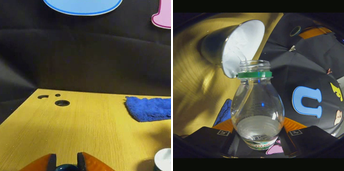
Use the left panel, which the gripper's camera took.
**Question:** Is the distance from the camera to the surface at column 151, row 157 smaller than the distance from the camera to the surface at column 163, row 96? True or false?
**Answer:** True.

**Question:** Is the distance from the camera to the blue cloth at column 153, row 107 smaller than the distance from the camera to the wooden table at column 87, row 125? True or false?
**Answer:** False.

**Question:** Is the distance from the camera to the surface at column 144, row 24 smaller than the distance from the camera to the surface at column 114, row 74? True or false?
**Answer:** True.

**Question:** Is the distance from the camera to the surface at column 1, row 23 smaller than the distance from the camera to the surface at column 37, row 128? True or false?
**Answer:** False.

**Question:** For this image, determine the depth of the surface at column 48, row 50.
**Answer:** About 547 millimeters from the camera.

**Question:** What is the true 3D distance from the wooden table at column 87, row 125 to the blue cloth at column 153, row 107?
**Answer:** It comes to 250 millimeters.

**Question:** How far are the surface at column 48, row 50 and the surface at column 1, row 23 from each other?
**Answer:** ~228 millimeters

